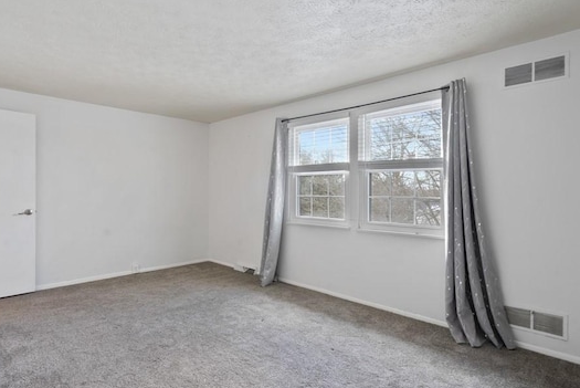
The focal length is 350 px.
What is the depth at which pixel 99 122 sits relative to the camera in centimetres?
467

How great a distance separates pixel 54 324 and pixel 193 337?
135 cm

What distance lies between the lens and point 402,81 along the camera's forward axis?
3.59m

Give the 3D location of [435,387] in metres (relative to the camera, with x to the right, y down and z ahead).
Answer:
(0.92, 1.23, 2.28)

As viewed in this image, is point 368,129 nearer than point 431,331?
No

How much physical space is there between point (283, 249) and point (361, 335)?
1893 mm

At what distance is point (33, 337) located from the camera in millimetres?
2796

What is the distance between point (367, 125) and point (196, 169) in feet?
10.2

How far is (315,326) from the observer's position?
10.6 ft

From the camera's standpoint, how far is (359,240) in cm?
392

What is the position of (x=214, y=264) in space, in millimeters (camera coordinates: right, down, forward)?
(-1235, 1153, 5666)

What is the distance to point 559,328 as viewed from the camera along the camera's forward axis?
2697 millimetres

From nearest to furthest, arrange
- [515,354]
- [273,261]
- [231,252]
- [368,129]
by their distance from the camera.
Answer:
[515,354]
[368,129]
[273,261]
[231,252]

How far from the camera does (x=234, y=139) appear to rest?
550 cm

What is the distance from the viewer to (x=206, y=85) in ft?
12.6

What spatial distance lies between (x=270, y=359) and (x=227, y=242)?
10.6ft

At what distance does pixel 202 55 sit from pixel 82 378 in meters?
2.60

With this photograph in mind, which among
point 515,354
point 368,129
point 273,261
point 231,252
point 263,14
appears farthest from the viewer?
point 231,252

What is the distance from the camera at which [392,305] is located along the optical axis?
363 centimetres

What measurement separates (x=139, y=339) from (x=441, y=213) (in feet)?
9.49

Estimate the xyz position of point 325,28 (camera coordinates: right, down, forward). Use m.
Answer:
(0.24, -1.17, 2.52)

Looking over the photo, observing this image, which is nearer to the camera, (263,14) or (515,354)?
(263,14)
